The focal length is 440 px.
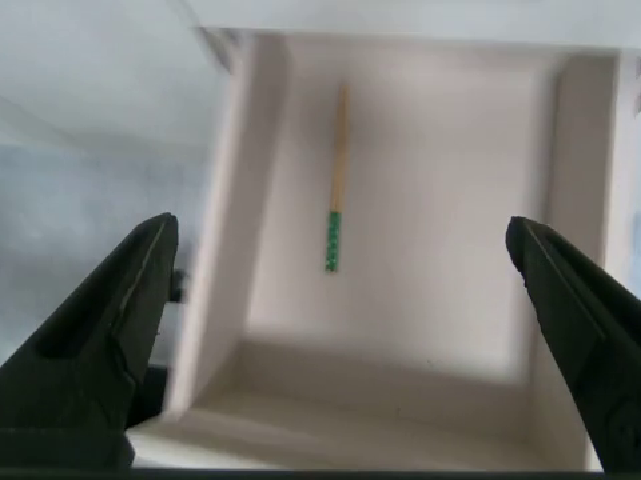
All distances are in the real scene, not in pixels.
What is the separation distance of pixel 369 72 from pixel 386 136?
9.0cm

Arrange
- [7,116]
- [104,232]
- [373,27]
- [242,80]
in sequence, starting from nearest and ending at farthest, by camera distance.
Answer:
[373,27], [242,80], [7,116], [104,232]

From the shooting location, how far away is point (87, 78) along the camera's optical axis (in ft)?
1.541

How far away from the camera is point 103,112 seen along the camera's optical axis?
1.842 feet

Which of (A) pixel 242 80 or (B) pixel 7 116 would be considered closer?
(A) pixel 242 80

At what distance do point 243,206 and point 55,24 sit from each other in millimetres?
236

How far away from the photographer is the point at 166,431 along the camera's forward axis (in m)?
0.353

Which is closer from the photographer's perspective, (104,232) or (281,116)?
(281,116)

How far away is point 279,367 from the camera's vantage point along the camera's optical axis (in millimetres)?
531

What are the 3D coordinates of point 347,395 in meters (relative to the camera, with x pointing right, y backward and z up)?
(0.032, -0.519, -0.186)

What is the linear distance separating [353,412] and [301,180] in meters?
0.289

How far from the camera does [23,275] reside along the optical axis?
981mm

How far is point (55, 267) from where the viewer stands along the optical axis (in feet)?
3.174

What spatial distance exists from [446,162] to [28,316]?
3.202 feet

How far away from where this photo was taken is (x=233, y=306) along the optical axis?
0.484m

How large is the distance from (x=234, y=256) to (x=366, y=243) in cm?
16.7

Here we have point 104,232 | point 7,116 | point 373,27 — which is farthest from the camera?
point 104,232

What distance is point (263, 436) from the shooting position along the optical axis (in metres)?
0.395

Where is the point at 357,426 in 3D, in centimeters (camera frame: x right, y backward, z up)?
(3.9, -46.4, -19.9)

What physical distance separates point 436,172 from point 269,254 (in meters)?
0.231

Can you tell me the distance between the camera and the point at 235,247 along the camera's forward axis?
0.475 meters

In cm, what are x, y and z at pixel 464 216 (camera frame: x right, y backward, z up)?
(17.3, -53.0, 2.8)

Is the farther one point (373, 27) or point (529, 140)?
point (529, 140)
